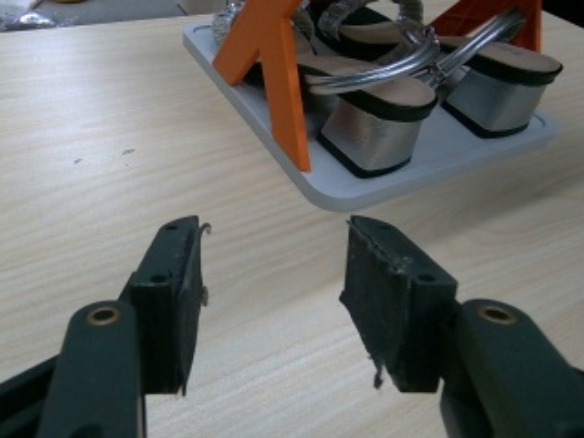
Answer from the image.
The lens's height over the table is 7.0 inches.
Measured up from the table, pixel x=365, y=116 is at 1.9 inches.
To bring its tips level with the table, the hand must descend 3.6 inches.
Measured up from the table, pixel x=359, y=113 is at 1.8 inches.
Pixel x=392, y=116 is 2.2 inches above the table.
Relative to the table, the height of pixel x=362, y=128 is 1.5 inches.
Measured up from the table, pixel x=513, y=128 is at 0.8 inches.
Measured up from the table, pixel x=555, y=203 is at 0.0 inches.
